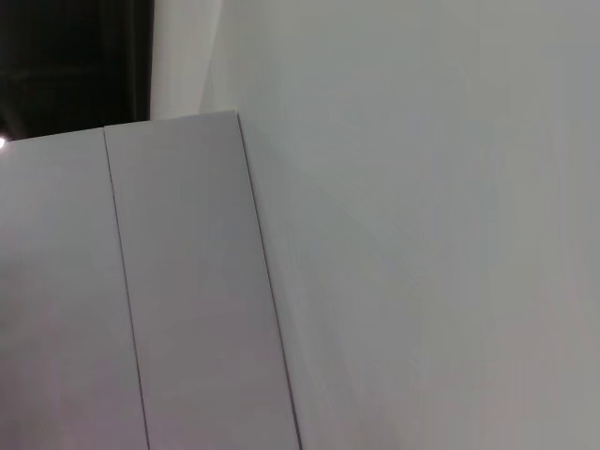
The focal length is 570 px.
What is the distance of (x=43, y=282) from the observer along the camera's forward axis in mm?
1167

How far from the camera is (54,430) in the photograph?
3.601ft

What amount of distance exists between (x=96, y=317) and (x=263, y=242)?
0.382 metres

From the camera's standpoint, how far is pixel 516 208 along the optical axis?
0.503 metres

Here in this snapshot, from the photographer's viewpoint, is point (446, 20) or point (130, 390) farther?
point (130, 390)

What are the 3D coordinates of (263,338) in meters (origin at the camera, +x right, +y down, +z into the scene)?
(-0.092, 0.244, 1.231)

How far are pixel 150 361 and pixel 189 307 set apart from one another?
0.132 metres

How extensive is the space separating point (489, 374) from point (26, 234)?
98.7 cm

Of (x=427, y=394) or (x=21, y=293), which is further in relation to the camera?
(x=21, y=293)

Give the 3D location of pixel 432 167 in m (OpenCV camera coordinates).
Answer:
(0.135, -0.063, 0.608)

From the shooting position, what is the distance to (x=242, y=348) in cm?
121.5

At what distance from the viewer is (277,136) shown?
42.98 inches

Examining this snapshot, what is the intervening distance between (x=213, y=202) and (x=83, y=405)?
0.492 meters

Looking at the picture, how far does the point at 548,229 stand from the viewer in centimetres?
47.3

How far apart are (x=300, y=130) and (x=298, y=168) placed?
0.228 ft

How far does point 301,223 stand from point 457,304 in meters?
0.455

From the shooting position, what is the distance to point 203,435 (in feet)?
3.772

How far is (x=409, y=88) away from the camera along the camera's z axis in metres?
0.628

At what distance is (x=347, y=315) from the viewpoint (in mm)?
885

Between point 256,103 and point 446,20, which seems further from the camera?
point 256,103

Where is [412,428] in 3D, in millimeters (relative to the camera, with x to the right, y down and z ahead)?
(137, 263, 742)

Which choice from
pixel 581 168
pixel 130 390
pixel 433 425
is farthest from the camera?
pixel 130 390

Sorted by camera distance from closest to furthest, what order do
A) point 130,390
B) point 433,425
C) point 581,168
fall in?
point 581,168
point 433,425
point 130,390
